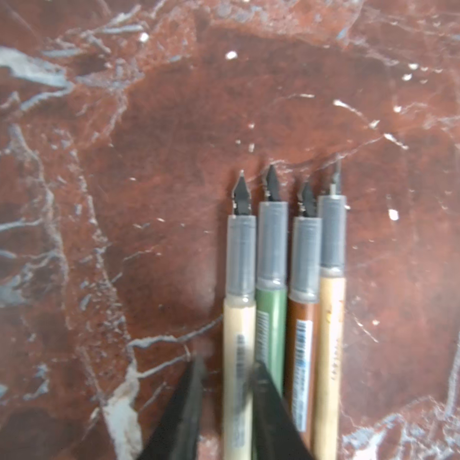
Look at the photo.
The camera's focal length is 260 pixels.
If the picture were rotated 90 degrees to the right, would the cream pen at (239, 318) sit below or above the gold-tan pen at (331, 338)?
above
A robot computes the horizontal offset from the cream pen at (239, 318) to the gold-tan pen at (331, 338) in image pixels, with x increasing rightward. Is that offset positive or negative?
positive
